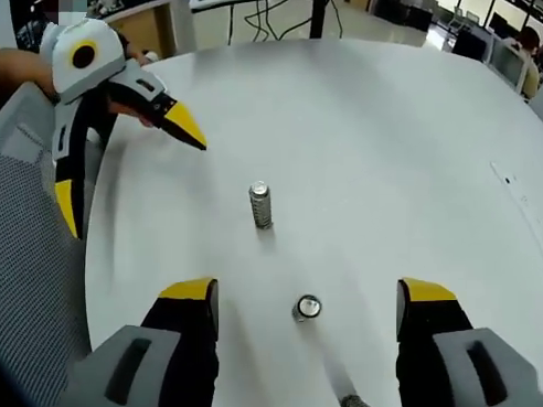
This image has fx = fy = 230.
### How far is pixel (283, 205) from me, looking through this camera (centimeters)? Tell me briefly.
The depth of pixel (283, 205) is 22.6cm.

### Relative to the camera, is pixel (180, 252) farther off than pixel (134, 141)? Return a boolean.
False

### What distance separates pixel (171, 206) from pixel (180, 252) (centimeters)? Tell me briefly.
The 3D distance between pixel (171, 206) and pixel (180, 252) comes to 5.1cm.

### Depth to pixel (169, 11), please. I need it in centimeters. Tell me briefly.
In camera coordinates, pixel (169, 11) has a depth of 142.6cm.

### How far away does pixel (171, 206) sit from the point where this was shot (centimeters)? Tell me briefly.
In this image, the depth of pixel (171, 206) is roughly 22.7cm.

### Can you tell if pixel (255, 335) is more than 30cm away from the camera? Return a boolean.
False

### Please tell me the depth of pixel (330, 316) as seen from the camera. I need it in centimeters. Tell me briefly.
Measured from the camera, pixel (330, 316) is 17.0cm away.

